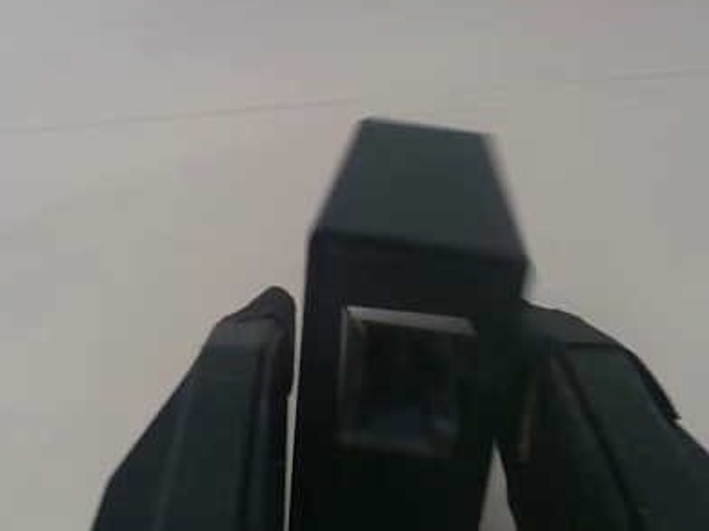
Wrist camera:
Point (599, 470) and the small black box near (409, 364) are two centimetres apart.
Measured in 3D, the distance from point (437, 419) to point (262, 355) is two centimetres.
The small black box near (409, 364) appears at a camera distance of eight centimetres.
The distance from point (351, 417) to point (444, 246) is two centimetres.
